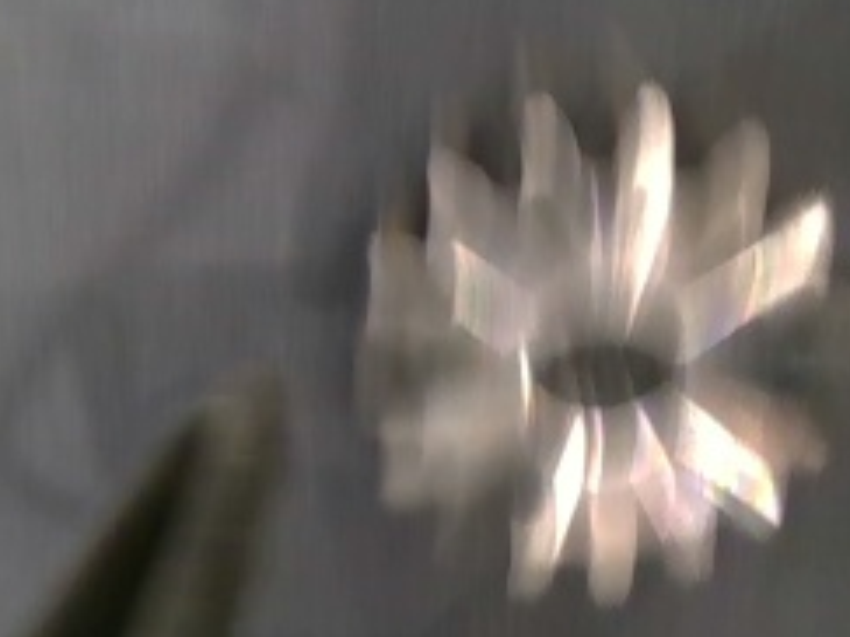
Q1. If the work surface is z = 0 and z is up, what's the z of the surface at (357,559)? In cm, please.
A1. 0.0

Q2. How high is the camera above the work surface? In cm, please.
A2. 13.2

